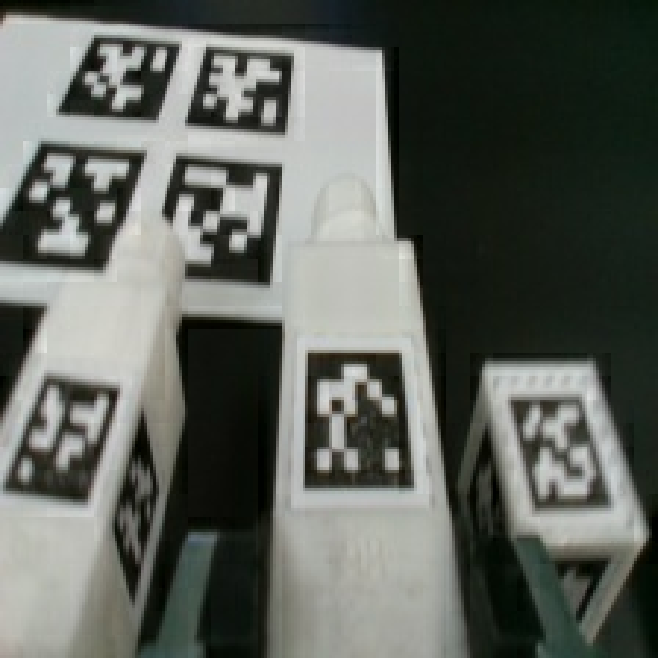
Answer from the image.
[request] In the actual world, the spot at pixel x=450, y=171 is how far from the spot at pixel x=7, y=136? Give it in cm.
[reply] 20.4 centimeters
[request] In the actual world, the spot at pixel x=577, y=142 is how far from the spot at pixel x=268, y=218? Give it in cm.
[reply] 15.9 centimeters
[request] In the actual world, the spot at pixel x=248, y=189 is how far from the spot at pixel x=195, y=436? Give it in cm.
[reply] 7.8 centimeters
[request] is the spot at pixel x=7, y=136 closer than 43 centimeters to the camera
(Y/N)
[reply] Y
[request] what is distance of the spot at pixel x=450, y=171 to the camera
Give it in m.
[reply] 0.220 meters
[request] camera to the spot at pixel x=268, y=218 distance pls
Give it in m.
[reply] 0.196 meters
